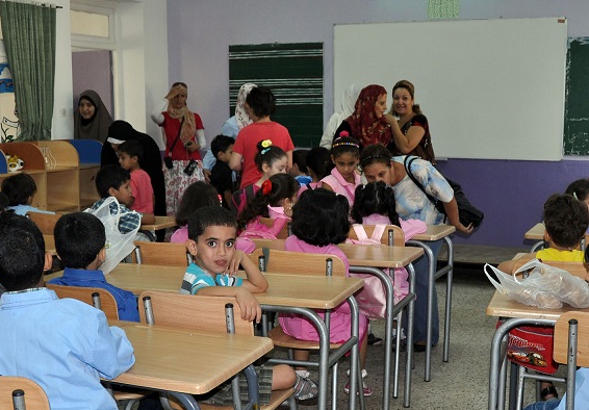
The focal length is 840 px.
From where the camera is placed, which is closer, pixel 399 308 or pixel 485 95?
pixel 399 308

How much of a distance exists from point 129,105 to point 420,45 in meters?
3.04

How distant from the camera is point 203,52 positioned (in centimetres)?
894

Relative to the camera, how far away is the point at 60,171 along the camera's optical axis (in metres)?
7.26

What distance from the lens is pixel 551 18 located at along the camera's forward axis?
292 inches

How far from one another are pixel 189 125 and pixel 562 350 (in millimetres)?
6136

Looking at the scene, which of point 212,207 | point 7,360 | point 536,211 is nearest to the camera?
point 7,360

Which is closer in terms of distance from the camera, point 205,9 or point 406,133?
point 406,133

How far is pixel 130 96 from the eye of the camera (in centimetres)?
875

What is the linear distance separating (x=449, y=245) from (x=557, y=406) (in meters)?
2.15

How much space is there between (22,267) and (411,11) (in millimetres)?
6523

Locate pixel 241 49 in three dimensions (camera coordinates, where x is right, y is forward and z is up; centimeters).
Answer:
(-54, 874, 159)

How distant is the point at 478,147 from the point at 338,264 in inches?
190

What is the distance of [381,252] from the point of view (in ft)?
12.3

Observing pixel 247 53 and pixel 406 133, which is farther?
pixel 247 53

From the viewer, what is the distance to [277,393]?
2682 millimetres

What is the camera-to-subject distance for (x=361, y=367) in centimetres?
379

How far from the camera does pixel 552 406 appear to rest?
2.49m

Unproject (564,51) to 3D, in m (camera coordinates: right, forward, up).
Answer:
(2.37, 7.39, 1.34)

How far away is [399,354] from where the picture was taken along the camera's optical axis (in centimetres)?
408

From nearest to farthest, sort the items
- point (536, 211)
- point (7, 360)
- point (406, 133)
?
point (7, 360) → point (406, 133) → point (536, 211)

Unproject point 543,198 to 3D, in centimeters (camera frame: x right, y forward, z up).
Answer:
(228, 759, 6)

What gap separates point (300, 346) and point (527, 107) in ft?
16.5
